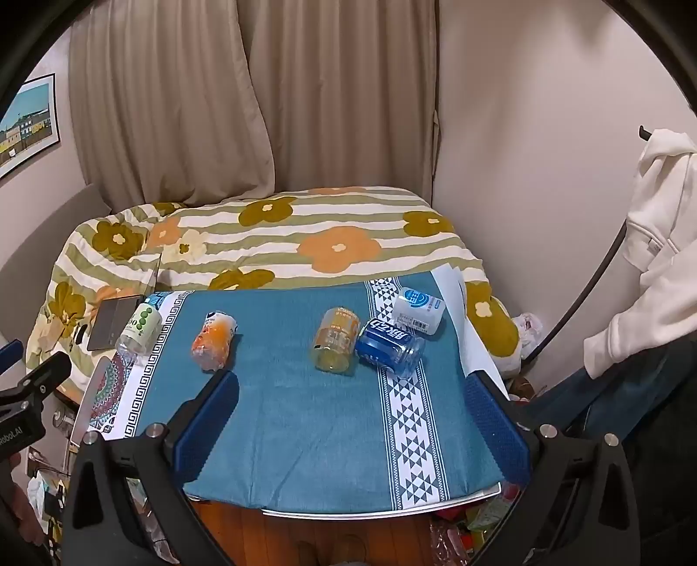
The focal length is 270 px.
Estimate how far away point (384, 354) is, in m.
0.352
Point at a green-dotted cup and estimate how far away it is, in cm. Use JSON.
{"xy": [139, 328], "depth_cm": 37.7}
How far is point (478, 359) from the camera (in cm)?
33.2
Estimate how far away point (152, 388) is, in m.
0.347
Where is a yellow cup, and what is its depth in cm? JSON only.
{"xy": [334, 339], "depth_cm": 36.0}
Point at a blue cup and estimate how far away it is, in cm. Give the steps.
Location: (389, 345)
Edge pixels: (358, 335), (418, 362)
Span in the image = √((418 - 358)² + (362 - 335)²) = 66 px
Real span ≈ 9.1 cm
Distance = focal length · real span / span in the image = 270 · 9.1 / 66 = 37.2 cm
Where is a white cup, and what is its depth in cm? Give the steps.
Location: (418, 308)
Edge pixels: (393, 304), (440, 320)
Span in the image = √((440 - 393)² + (320 - 304)²) = 50 px
Real span ≈ 7.9 cm
Distance = focal length · real span / span in the image = 270 · 7.9 / 50 = 42.7 cm
